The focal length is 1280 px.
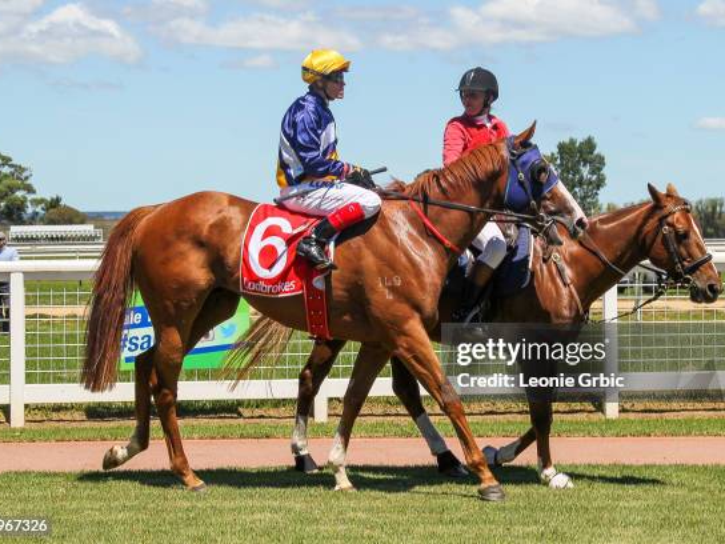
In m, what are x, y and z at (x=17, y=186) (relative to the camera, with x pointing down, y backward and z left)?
(-5.30, -79.15, 21.25)

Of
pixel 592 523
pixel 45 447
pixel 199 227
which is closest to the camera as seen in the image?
pixel 592 523

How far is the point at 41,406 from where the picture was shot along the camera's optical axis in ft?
38.0

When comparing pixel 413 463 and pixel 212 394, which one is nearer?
pixel 413 463

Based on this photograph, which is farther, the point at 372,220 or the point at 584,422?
the point at 584,422

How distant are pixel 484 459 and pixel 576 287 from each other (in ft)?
4.97

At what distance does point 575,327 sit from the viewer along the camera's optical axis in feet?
28.0

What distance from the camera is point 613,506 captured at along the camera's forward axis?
23.9 feet

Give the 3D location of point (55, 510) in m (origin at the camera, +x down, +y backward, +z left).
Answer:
(1.33, -7.17, 1.72)

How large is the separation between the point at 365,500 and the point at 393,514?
0.45 metres

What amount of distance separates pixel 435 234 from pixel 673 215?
5.27 ft

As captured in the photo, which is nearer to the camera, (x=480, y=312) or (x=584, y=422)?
(x=480, y=312)

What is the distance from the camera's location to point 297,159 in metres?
7.84

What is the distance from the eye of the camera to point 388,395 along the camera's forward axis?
11.6 m

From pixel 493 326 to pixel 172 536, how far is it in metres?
2.95

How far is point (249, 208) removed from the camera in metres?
8.09

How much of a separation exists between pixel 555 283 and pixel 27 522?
3.68m

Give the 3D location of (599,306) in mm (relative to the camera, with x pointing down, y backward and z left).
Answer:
(318, -11967, -2211)

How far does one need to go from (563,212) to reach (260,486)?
2.57 m

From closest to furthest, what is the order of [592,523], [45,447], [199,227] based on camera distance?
[592,523] → [199,227] → [45,447]

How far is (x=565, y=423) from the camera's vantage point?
36.6 feet

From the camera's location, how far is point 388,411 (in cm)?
1177

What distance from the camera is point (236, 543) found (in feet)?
20.7
